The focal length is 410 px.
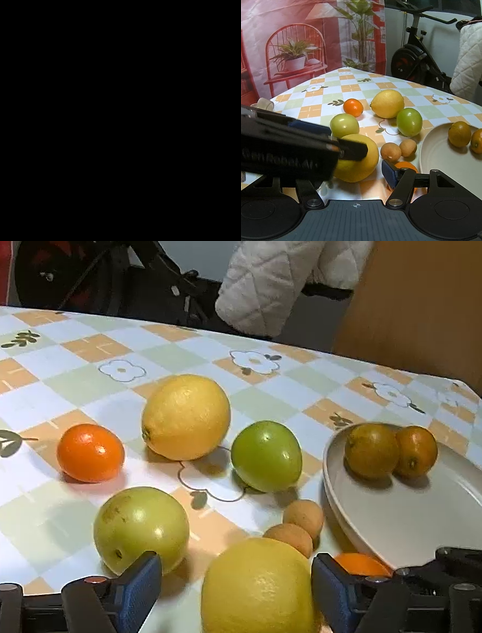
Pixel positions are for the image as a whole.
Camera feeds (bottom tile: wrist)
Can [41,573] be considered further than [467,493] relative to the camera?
No

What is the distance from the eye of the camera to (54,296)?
1.167m

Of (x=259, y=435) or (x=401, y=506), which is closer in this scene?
(x=259, y=435)

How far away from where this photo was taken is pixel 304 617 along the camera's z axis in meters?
0.140

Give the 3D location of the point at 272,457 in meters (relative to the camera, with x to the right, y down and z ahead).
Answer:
(0.019, 0.013, 0.256)

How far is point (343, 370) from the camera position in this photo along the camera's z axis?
1.666 feet

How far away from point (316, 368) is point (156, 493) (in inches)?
13.35

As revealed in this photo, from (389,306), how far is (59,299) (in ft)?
3.289

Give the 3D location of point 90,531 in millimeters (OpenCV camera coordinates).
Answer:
(-84, 51, 211)

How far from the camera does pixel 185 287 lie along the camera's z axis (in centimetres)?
89.1

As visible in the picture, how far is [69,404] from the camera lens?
0.986 ft

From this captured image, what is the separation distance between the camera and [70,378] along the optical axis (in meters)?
0.329

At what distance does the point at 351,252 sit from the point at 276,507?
0.722 metres

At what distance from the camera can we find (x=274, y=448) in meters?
0.257

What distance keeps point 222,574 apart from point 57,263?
126.5 centimetres

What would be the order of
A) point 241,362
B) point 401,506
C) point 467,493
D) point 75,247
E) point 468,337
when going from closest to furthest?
point 401,506 → point 467,493 → point 241,362 → point 468,337 → point 75,247

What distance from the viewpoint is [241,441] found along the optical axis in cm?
26.2
